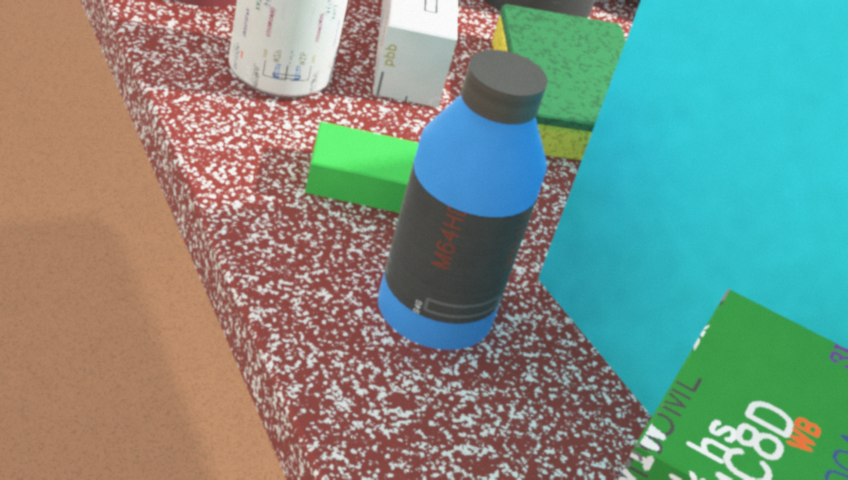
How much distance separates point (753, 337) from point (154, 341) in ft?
4.448

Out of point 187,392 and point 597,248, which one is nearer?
point 597,248

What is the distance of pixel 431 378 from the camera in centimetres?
51.5

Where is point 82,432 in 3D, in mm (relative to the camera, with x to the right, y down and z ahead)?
(-400, 225, 1502)

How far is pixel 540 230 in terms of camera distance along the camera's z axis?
0.607 m

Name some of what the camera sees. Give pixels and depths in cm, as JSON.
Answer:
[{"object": "bottle", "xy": [467, 206], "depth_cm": 48.3}]

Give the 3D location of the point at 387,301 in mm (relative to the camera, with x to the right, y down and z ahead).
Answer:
(-15, 25, 532)

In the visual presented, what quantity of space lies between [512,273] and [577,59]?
0.537 feet

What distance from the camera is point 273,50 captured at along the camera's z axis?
62.3cm

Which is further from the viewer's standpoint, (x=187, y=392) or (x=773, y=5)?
(x=187, y=392)

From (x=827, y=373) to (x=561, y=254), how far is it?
0.706ft

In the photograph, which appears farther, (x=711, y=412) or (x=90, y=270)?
(x=90, y=270)

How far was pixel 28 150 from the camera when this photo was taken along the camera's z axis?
1874 mm

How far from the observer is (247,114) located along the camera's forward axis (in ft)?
2.057

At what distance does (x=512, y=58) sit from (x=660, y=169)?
7.3cm

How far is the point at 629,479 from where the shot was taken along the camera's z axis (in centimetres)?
32.3

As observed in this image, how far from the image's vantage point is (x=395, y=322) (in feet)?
1.740

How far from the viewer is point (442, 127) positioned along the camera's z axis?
1.588 feet
